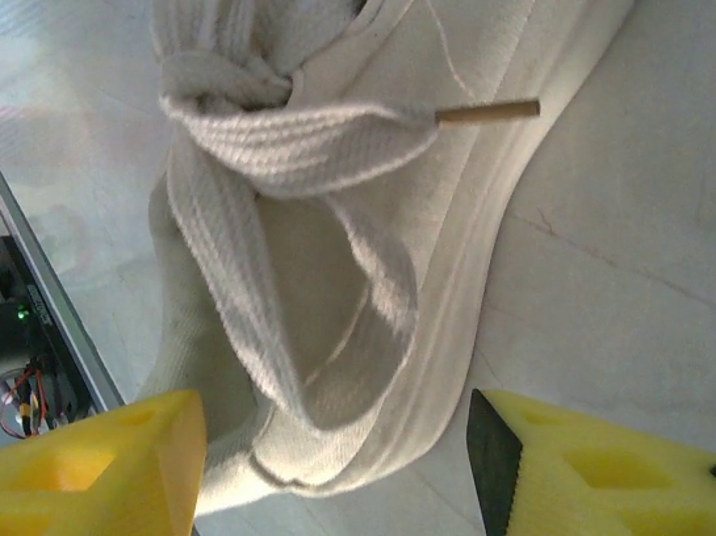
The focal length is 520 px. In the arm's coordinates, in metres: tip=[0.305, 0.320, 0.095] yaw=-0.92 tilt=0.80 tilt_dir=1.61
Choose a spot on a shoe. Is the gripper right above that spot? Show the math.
Shoe: at (325, 223)
Spot straight below the gripper: (513, 329)
Gap right in the image: about -0.013 m
Gap up in the image: about 0.035 m
Image right, in the arm's axes = (cos(yaw), sin(yaw)) = (cos(-0.92), sin(-0.92)) = (0.606, -0.796)
Image up, in the arm's axes = (-sin(yaw), cos(yaw)) = (0.796, 0.606)
Move = gap right * image right + gap up * image up = -0.013 * (0.606, -0.796) + 0.035 * (0.796, 0.606) = (0.020, 0.032) m
New position = tip + move = (0.305, 0.320) + (0.020, 0.032) = (0.325, 0.352) m
Length of the move = sqrt(0.020^2 + 0.032^2) = 0.038 m
Lined up (within 0.02 m)? 0.038 >= 0.02, so no
